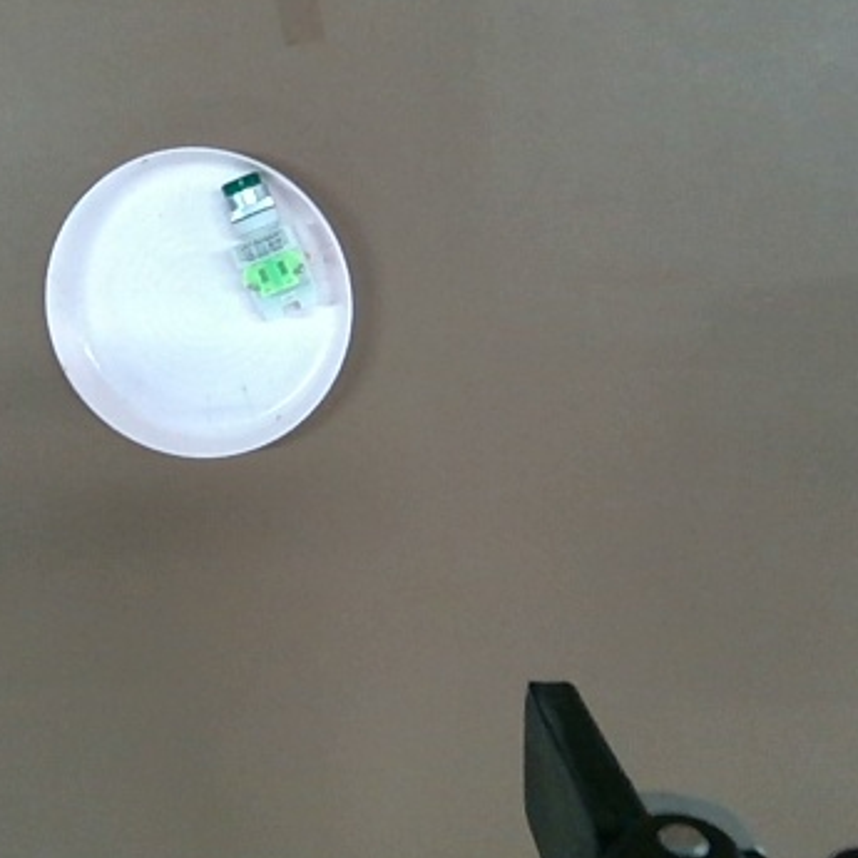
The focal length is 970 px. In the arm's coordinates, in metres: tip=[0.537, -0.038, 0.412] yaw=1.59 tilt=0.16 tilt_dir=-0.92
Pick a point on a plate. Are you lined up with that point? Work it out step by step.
Plate: pixel (157, 346)
Where the gripper would land: (384, 316)
Gap right in the picture: about -0.138 m
Gap up in the picture: about -0.018 m
Picture right, in the arm's axes = (cos(yaw), sin(yaw)) = (cos(1.59), sin(1.59)) = (-0.019, 1.000)
Picture up, in the arm's axes = (-sin(yaw), cos(yaw)) = (-1.000, -0.019)
Move = gap right * picture right + gap up * picture up = -0.138 * (-0.019, 1.000) + (-0.018) * (-1.000, -0.019) = (0.021, -0.138) m
Target = tip + move = (0.537, -0.038) + (0.021, -0.138) = (0.558, -0.176) m
Distance to move = sqrt(0.021^2 + (-0.138)^2) = 0.140 m
Lined up (within 0.02 m)? 0.140 >= 0.02, so no
